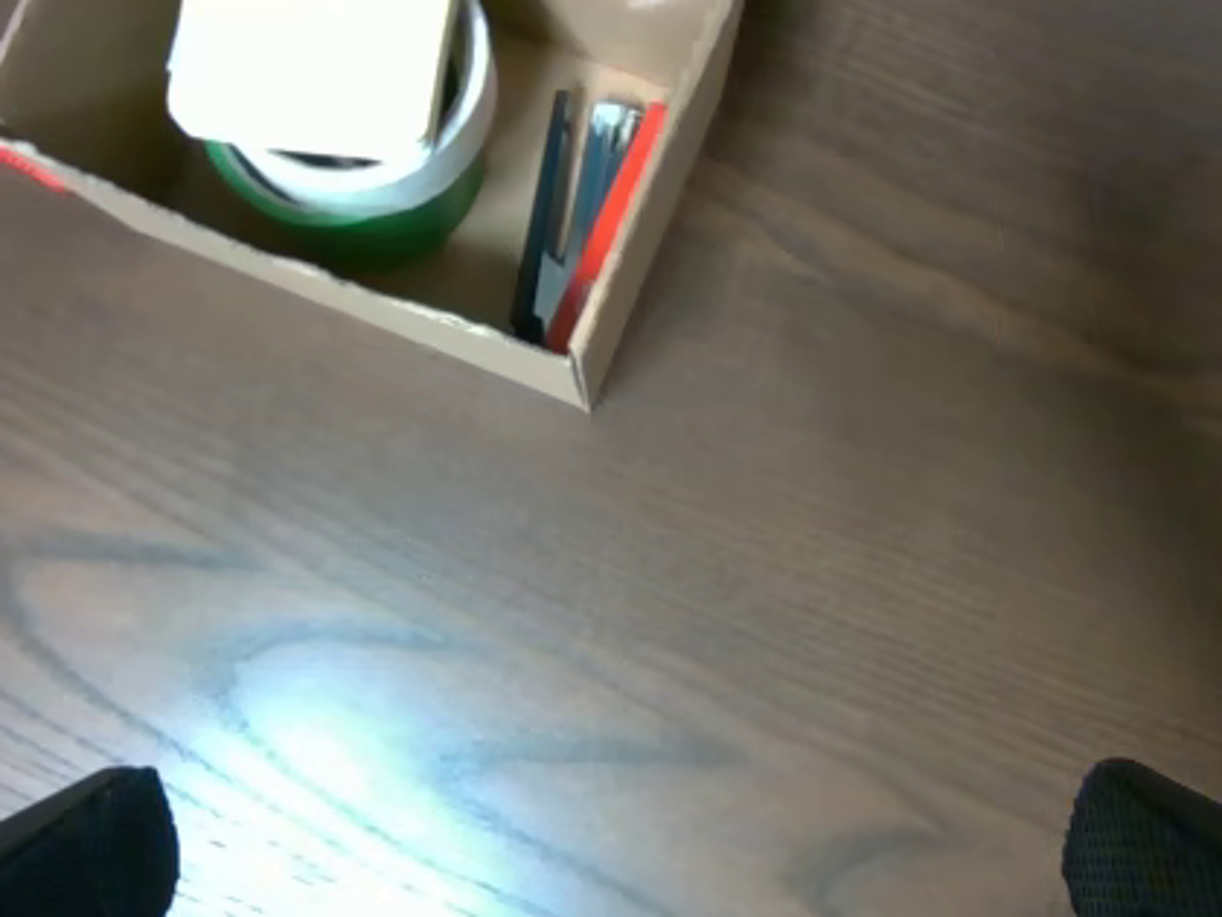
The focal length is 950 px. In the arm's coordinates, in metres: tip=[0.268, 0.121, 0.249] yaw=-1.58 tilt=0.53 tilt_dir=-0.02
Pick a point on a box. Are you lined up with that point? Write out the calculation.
Box: pixel (600, 30)
Spot straight below the gripper: (616, 657)
Offset right in the image ~ -0.006 m
Offset up in the image ~ 0.230 m
Image right, in the arm's axes = (cos(yaw), sin(yaw)) = (cos(-1.58), sin(-1.58)) = (-0.009, -1.000)
Image up, in the arm's axes = (-sin(yaw), cos(yaw)) = (1.000, -0.009)
Move = offset right * image right + offset up * image up = -0.006 * (-0.009, -1.000) + 0.230 * (1.000, -0.009) = (0.230, 0.004) m
Goal = tip + move = (0.268, 0.121) + (0.230, 0.004) = (0.498, 0.125) m
Distance to move = sqrt(0.230**2 + 0.004**2) = 0.230 m
Lined up (within 0.02 m)? 0.230 >= 0.02, so no
